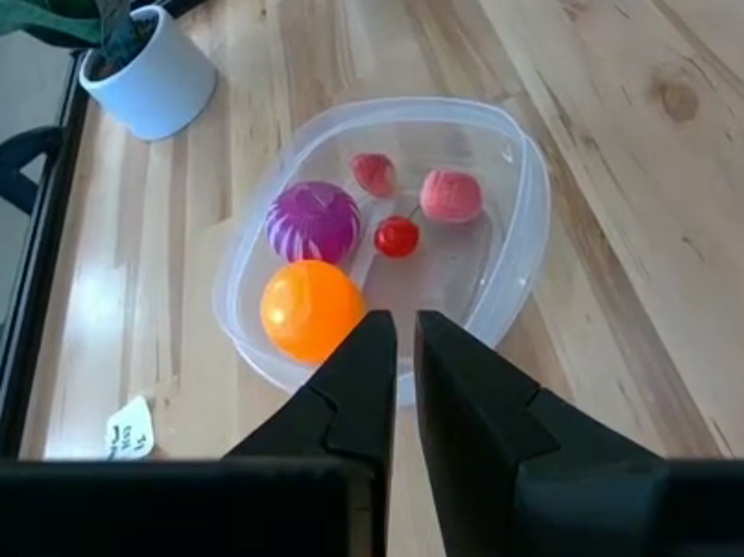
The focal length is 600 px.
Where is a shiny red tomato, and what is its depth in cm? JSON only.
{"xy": [397, 233], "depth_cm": 32.4}
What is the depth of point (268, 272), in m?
0.380
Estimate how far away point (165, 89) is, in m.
0.497
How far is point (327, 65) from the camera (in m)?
0.472
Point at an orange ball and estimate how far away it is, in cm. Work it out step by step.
Pixel: (311, 303)
Edges: (274, 342), (343, 273)
Apparent size = √((343 − 274)² + (342 − 273)²) = 98 px
Actual size ≈ 5.0 cm
Depth = focal length × actual size / apparent size = 600 × 5.0 / 98 = 30.6 cm
